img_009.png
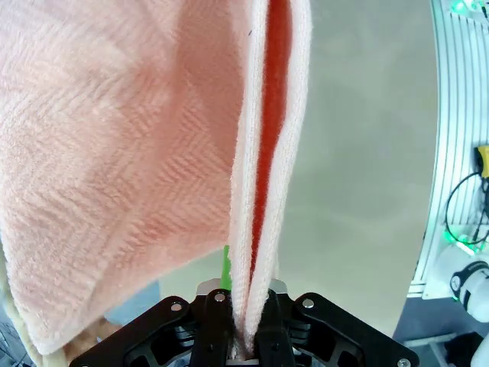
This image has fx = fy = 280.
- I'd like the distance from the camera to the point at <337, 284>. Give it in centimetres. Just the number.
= 56.0
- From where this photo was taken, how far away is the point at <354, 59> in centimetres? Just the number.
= 45.3
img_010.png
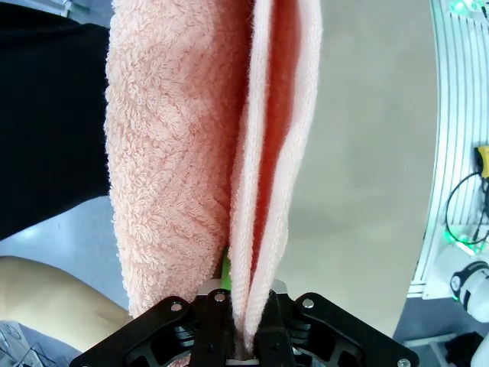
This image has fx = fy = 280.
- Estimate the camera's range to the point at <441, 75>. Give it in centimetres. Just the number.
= 53.9
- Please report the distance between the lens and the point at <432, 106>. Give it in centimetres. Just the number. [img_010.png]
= 44.5
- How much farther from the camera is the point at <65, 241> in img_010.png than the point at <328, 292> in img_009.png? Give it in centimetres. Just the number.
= 120.0
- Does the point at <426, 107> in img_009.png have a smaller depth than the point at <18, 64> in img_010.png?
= no
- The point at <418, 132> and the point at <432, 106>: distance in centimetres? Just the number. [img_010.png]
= 6.4
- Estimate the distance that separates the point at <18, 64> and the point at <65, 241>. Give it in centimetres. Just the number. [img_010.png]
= 191.4
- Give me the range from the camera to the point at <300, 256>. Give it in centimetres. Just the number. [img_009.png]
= 55.8
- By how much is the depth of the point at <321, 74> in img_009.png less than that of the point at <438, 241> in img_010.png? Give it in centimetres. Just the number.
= 16.4
